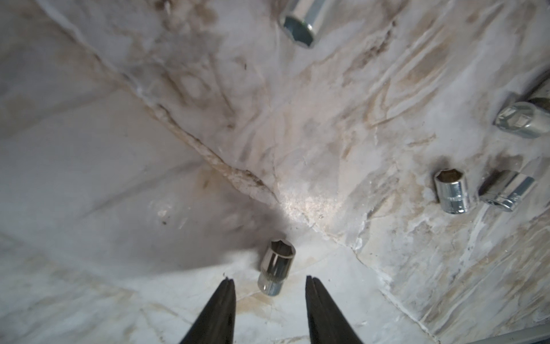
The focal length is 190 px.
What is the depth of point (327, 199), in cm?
10.8
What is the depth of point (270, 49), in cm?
7.8
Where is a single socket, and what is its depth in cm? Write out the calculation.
Pixel: (277, 267)
Opposite edges: (261, 262), (288, 272)
Size in the image = sqrt((288 - 261)^2 + (272 - 262)^2) = 29 px
Physical size ≈ 1.5 cm
Depth = focal length * physical size / size in the image = 190 * 1.5 / 29 = 9.8 cm
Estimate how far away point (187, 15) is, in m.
0.069
